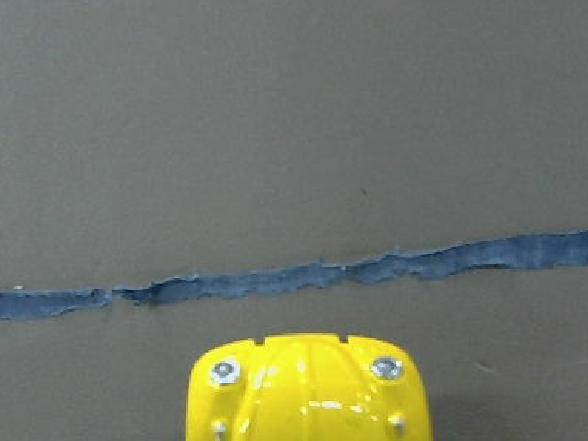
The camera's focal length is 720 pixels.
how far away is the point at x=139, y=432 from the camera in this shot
19.5 cm.

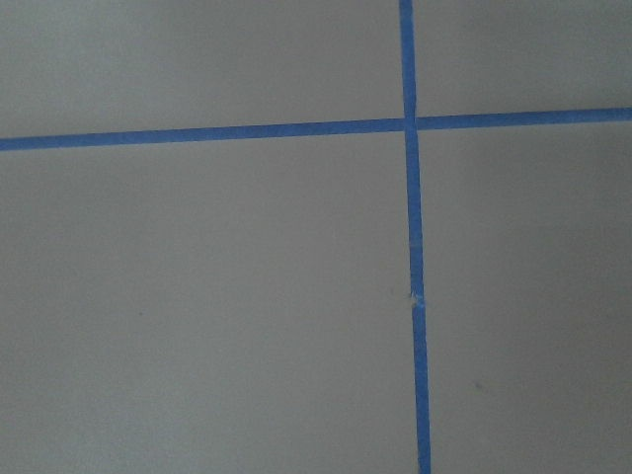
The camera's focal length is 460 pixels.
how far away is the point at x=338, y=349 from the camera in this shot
35.5 cm.

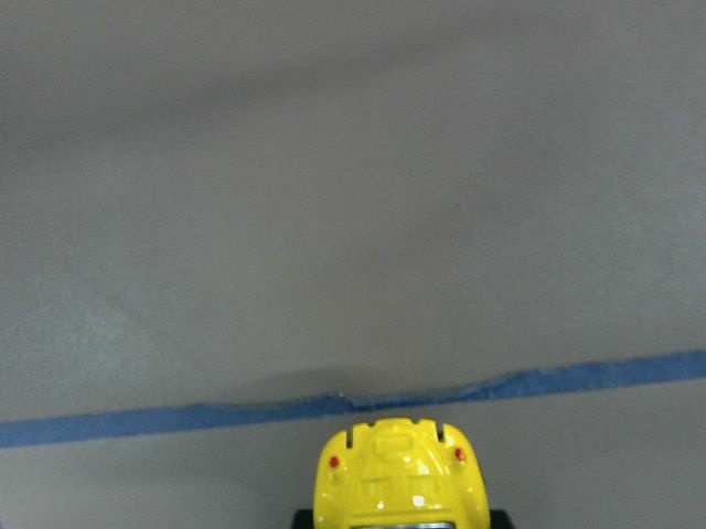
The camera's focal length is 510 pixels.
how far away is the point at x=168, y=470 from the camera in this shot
18.9 cm.

